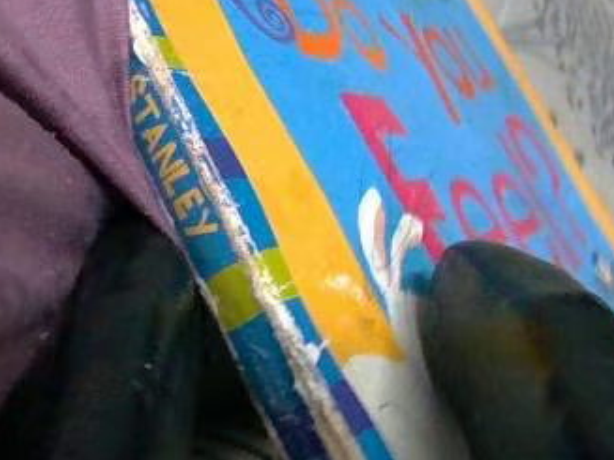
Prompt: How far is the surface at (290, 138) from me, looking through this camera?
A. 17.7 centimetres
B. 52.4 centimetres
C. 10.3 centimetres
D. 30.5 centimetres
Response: C. 10.3 centimetres

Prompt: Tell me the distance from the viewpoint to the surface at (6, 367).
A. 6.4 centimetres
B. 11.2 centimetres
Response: A. 6.4 centimetres

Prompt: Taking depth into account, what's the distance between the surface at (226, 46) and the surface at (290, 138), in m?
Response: 0.016 metres

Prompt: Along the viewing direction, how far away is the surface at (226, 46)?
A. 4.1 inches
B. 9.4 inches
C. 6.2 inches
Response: A. 4.1 inches

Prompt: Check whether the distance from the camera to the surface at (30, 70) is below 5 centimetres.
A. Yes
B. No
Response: B. No

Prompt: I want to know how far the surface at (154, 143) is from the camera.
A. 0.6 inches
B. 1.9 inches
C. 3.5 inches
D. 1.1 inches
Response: C. 3.5 inches

